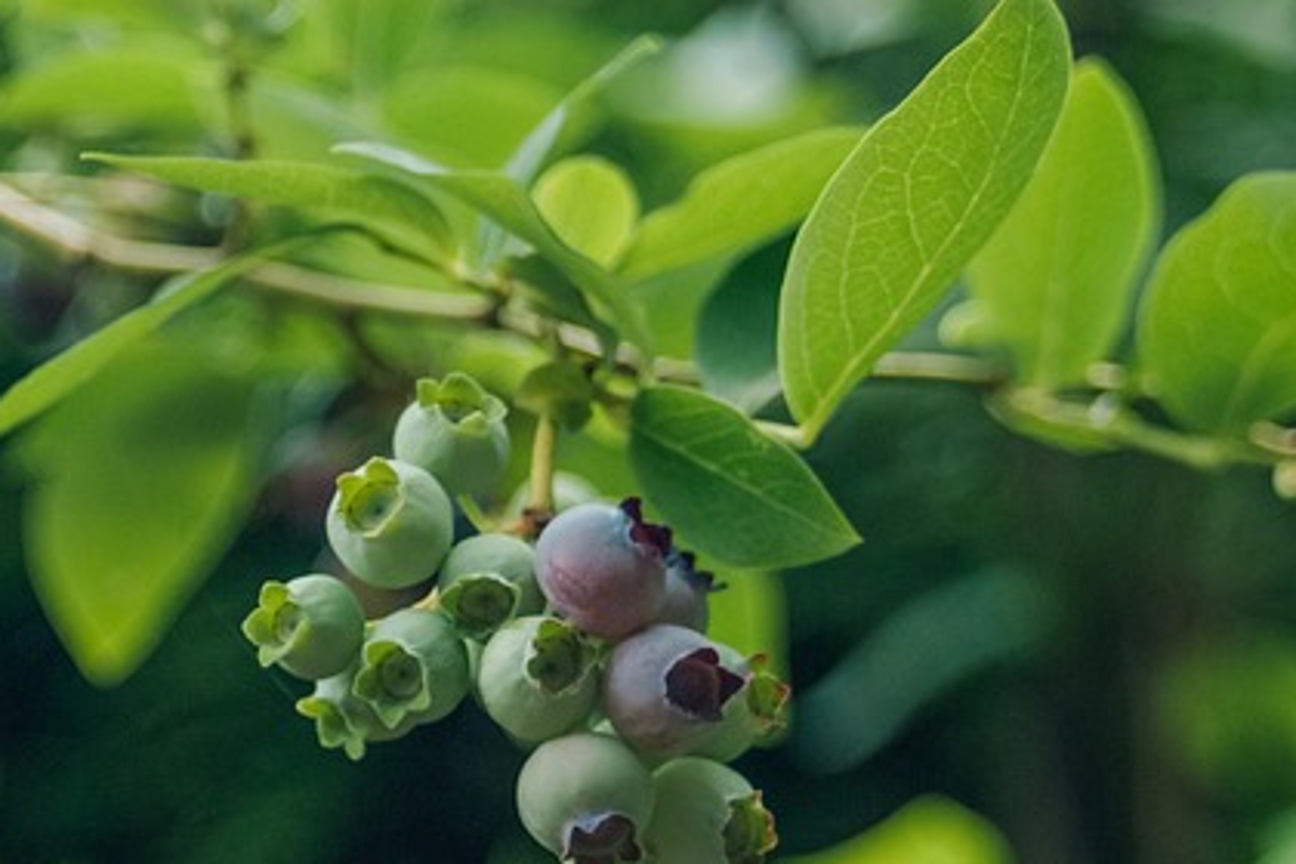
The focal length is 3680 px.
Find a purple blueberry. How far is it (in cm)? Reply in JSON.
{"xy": [668, 689], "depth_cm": 30.2}
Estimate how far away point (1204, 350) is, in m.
0.369
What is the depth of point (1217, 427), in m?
0.374
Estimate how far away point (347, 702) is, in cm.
31.1
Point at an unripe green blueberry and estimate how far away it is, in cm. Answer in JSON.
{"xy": [584, 800], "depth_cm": 30.2}
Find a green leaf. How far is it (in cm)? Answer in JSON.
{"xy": [75, 368], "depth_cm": 33.2}
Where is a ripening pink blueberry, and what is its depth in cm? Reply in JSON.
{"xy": [603, 569], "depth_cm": 30.7}
